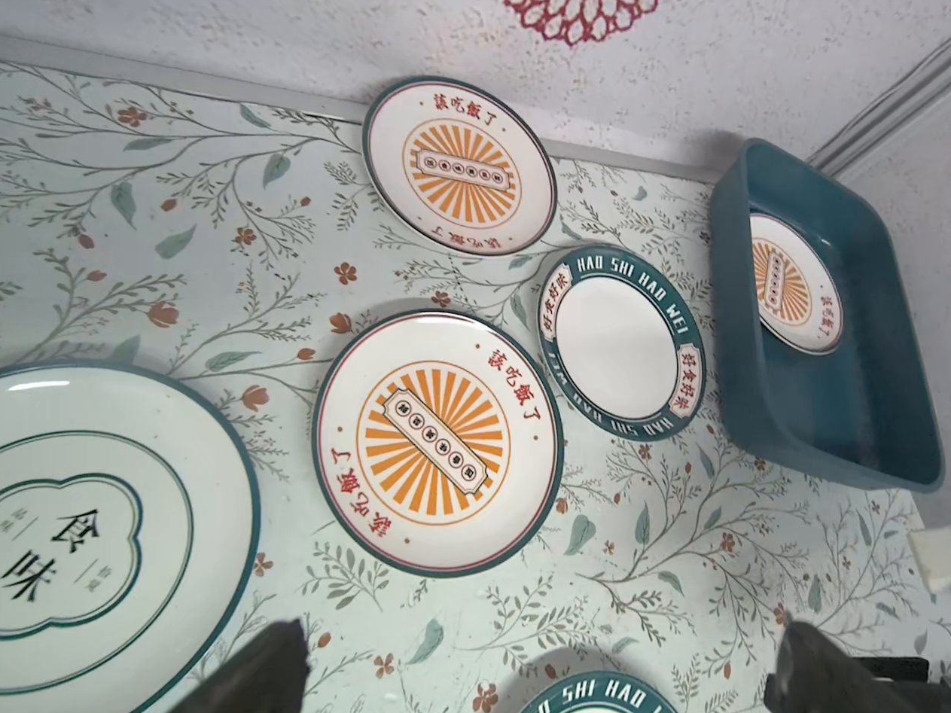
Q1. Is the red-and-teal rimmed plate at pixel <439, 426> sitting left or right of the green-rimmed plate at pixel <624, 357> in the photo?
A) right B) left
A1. B)

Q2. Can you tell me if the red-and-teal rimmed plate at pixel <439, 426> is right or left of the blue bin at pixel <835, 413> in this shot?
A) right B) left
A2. B)

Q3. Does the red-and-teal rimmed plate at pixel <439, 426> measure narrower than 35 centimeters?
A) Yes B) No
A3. A)

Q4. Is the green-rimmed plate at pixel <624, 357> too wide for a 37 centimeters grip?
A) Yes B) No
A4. B)

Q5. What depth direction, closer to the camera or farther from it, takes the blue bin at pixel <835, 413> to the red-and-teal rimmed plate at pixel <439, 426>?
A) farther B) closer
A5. B)

